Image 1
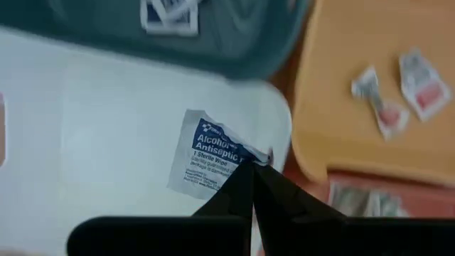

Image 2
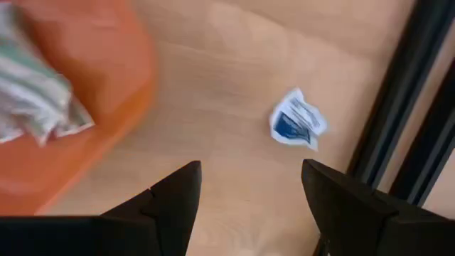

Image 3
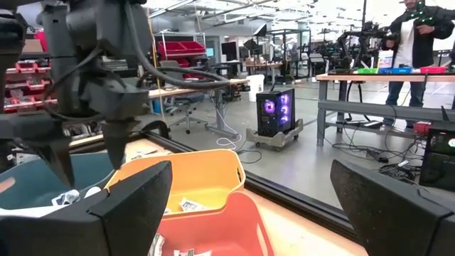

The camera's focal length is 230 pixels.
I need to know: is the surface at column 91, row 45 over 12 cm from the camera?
Yes.
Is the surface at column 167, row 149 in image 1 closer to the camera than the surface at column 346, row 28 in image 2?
No.
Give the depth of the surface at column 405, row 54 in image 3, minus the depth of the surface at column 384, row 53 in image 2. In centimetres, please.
190.7 cm.
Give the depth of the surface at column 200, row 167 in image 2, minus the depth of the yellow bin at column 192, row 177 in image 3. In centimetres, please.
-34.2 cm.
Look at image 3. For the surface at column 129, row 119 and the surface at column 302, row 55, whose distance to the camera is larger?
The surface at column 302, row 55.
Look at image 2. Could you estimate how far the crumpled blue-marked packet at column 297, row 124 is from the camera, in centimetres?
About 20.2 cm.
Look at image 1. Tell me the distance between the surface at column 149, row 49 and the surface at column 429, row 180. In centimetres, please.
About 26.0 cm.
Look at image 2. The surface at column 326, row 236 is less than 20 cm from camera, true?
Yes.
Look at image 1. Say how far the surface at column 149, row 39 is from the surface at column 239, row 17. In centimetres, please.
About 8.0 cm.
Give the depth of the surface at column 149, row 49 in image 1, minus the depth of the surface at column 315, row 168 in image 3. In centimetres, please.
-201.5 cm.
